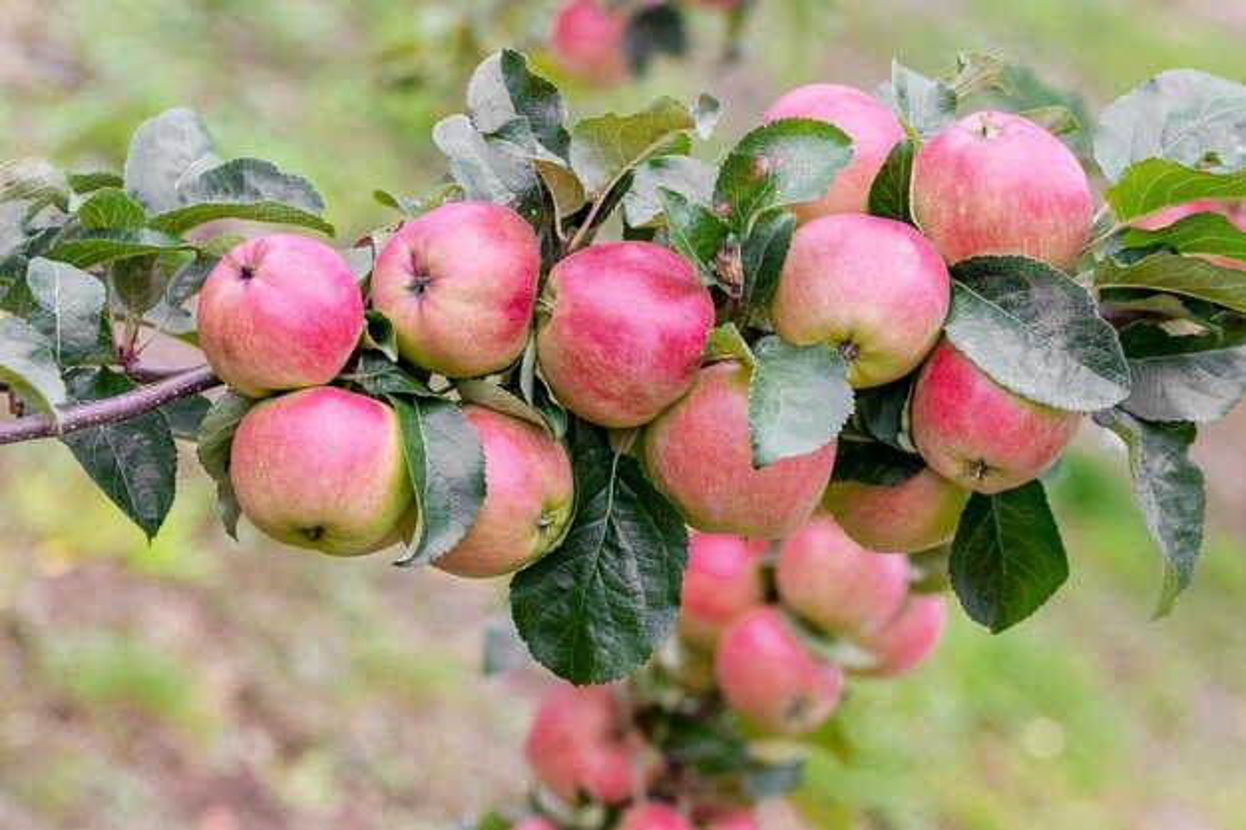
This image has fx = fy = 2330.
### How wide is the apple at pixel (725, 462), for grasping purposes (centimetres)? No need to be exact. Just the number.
6

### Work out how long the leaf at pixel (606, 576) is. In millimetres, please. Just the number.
84

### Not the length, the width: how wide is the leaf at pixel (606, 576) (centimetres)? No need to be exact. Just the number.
5

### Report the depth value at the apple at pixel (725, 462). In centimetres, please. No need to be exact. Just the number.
85

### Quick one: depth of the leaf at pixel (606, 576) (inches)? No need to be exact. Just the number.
34

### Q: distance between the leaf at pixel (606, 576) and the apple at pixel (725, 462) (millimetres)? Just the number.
63

